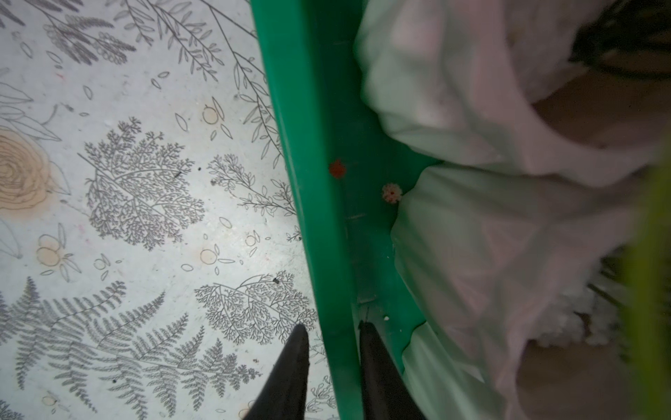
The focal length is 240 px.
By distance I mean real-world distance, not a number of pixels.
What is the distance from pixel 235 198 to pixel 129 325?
0.102m

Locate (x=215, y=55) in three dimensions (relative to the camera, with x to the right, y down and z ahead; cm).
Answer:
(-5.4, -6.5, 11.0)

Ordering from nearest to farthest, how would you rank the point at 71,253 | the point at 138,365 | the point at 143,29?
the point at 143,29 → the point at 71,253 → the point at 138,365

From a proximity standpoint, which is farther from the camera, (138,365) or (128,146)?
(138,365)

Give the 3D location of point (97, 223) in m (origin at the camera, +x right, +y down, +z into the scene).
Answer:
(-0.124, 0.009, 0.124)

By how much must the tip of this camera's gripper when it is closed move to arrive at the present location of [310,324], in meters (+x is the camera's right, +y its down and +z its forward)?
(-0.015, 0.023, 0.063)

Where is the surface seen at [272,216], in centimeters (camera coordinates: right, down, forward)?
(-3.4, 0.5, 13.5)

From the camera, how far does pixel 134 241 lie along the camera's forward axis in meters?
0.129

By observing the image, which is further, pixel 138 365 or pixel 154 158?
pixel 138 365

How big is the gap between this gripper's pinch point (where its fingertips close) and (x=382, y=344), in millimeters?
23

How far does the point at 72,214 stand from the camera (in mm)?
122

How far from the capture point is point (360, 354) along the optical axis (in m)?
0.088

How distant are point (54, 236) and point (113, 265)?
1.16 inches

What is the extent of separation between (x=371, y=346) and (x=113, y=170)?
143 millimetres

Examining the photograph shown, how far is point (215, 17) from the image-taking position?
106 mm

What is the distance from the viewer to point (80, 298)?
0.443ft

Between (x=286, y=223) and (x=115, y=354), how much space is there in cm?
13.6

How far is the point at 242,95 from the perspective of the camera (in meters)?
0.116

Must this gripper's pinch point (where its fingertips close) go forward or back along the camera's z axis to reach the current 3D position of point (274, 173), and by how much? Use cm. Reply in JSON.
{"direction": "forward", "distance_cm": 3.3}

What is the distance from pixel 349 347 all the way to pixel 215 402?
146mm

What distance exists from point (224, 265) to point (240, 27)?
0.115m

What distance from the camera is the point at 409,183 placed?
13.2cm

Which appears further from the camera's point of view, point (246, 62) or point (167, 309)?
point (167, 309)

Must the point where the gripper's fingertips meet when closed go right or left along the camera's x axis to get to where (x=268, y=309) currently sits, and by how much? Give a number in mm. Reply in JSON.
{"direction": "left", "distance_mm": 41}

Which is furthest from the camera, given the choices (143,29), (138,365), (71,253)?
(138,365)

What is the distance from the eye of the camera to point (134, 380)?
0.508 ft

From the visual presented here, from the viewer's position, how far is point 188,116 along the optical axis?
11.5 cm
